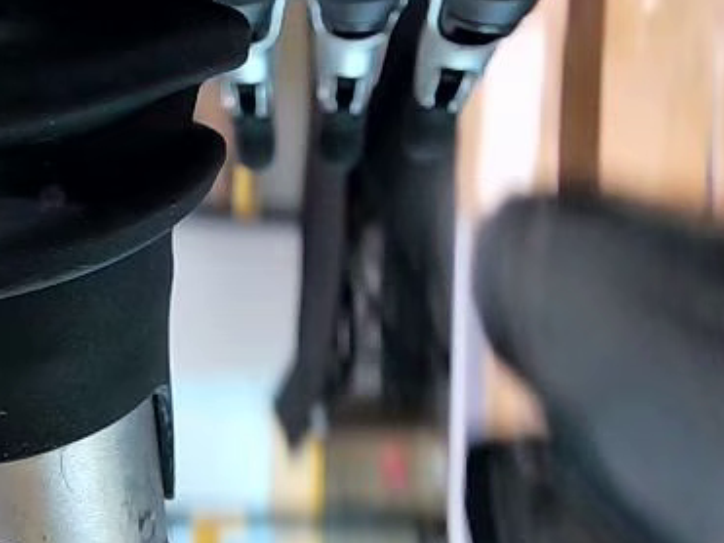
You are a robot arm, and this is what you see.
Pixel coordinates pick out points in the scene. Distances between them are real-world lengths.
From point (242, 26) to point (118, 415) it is 5 centimetres.
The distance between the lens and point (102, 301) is 6 centimetres.
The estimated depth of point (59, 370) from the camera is 6 centimetres.
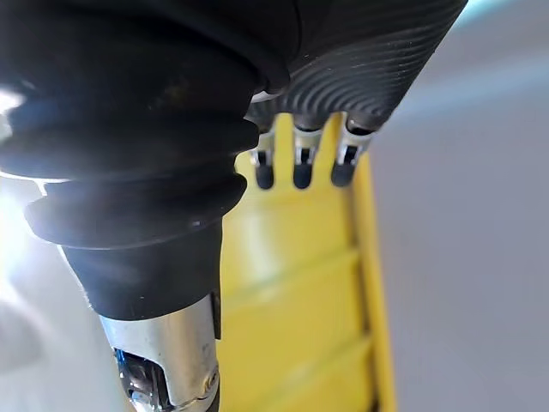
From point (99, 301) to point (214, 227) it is 4 centimetres.
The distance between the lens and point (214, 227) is 7 centimetres.
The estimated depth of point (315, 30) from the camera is 6 centimetres.
